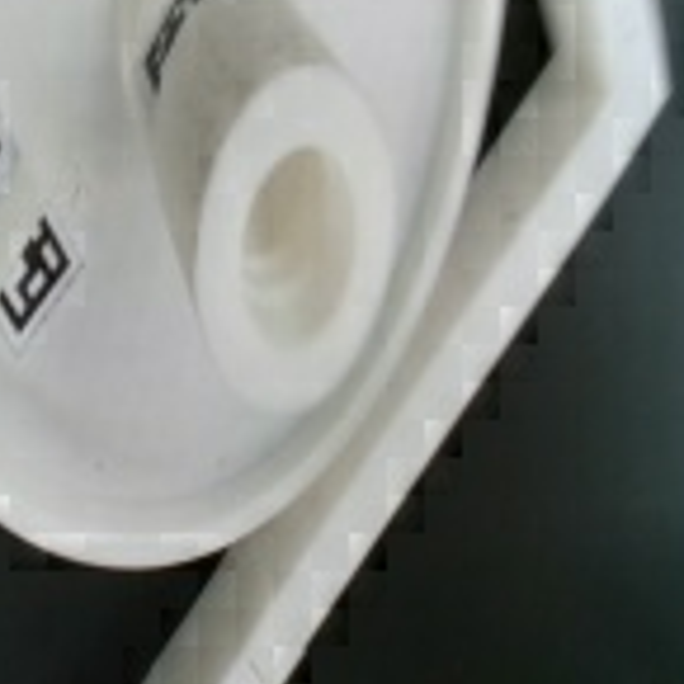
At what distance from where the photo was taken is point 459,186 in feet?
0.87

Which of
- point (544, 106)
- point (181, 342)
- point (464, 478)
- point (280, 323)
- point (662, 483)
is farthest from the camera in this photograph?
point (662, 483)

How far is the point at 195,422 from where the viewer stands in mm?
260

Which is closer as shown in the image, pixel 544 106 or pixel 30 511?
pixel 30 511

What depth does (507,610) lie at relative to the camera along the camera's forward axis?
36.7 centimetres

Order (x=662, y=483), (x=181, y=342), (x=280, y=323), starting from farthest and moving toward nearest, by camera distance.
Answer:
(x=662, y=483) > (x=181, y=342) > (x=280, y=323)

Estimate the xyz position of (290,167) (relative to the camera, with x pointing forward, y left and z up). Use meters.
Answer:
(0.164, 0.011, 0.022)

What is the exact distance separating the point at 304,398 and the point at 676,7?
0.22 m

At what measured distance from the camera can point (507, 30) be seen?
27.8 centimetres

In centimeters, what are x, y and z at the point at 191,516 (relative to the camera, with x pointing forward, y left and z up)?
(25.9, 5.3, -3.5)

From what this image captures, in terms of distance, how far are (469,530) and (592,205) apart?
10.3 centimetres

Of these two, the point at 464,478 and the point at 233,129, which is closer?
the point at 233,129

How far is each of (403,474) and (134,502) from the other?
9.7 centimetres

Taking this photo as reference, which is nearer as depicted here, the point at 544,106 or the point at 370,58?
the point at 370,58

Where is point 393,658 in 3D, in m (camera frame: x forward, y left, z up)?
(0.342, -0.024, -0.081)

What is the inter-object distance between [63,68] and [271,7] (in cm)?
8.4

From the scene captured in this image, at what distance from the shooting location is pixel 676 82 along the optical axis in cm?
32.1

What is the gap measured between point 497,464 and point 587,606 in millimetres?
91

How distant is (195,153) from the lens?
0.471ft

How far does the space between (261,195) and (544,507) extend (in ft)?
0.75

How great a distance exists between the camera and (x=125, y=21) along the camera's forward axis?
201mm

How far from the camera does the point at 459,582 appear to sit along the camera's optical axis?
0.35m

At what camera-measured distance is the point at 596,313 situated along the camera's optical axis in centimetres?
33.8
